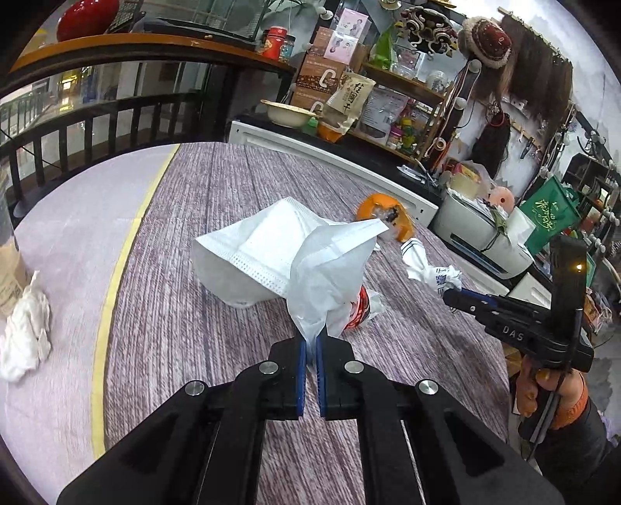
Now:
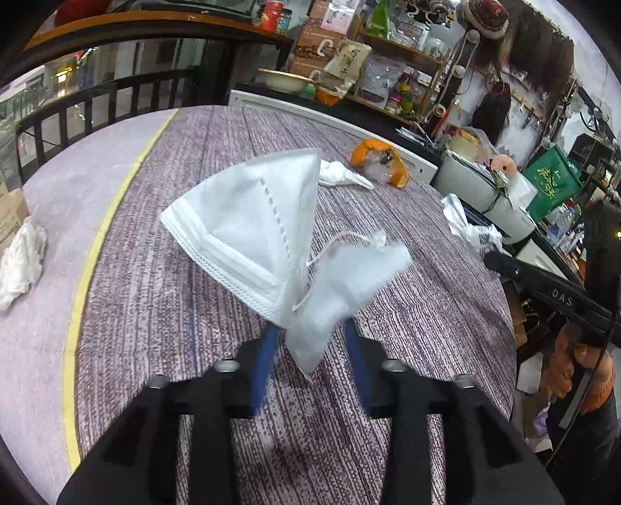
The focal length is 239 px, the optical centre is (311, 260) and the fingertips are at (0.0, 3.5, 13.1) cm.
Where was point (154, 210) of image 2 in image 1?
[161, 285]
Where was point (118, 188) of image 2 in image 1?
[120, 251]
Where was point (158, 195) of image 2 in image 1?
[163, 265]
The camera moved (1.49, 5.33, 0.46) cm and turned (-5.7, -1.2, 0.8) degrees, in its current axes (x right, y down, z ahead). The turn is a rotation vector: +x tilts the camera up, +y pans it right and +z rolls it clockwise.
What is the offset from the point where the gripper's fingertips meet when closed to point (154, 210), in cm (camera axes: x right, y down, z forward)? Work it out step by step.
Match in image 1: (161, 285)
Lens distortion: too large to triangulate
Estimated depth ≈ 18.5 cm
Right of the camera ≈ -14.7 cm
Down from the camera ≈ -4.7 cm
Offset = (right, down, depth) − fingertips = (-14.7, -4.7, 18.5) − (0.0, 3.5, 13.1) = (-14.7, -8.2, 5.4) cm
Would the fingertips close on that exact spot? no
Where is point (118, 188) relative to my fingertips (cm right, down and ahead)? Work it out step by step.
Match in image 1: (120, 251)
Lens distortion: too large to triangulate
Estimated depth ≈ 18.9 cm
Right of the camera ≈ -21.3 cm
Down from the camera ≈ -8.0 cm
Offset = (right, down, depth) − fingertips = (-21.3, -8.0, 18.9) − (0.0, 3.5, 13.1) = (-21.3, -11.5, 5.8) cm
Would the fingertips close on that exact spot? no
